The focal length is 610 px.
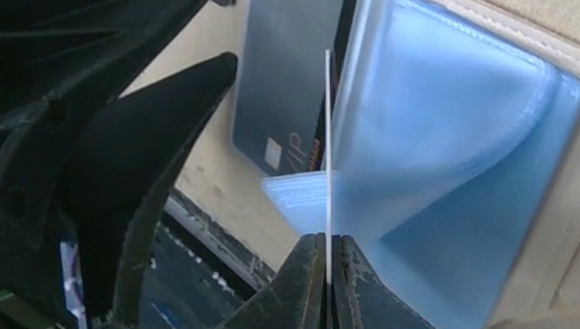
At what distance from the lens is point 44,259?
0.652 feet

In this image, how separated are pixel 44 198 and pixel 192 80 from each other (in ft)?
0.315

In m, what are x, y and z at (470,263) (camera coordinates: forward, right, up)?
(0.173, 0.052, -0.029)

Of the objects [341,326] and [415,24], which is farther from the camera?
[415,24]

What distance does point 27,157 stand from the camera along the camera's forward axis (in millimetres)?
176

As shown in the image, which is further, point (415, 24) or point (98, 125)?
point (98, 125)

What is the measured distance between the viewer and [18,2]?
220 mm

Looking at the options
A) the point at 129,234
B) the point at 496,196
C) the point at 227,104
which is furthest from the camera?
the point at 227,104

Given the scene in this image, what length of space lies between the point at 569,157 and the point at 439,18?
0.051m

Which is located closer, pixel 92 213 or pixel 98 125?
pixel 92 213

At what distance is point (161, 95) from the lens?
256 millimetres

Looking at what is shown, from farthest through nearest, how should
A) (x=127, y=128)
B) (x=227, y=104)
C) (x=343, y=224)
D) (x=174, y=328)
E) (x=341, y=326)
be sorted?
1. (x=174, y=328)
2. (x=227, y=104)
3. (x=127, y=128)
4. (x=343, y=224)
5. (x=341, y=326)

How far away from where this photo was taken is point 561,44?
14.0 cm

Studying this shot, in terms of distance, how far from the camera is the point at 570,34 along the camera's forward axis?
0.139 m

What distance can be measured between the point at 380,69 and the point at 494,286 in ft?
0.238

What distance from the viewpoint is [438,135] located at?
0.174m

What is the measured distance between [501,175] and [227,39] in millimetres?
150

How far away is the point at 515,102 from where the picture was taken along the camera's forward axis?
0.150m

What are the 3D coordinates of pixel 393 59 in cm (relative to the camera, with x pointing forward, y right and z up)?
(18.1, 3.1, 3.2)

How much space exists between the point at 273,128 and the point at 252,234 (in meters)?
0.074

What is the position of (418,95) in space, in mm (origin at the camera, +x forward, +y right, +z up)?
(177, 38, 20)

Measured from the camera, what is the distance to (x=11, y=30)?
221 mm

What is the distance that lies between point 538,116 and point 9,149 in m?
0.142
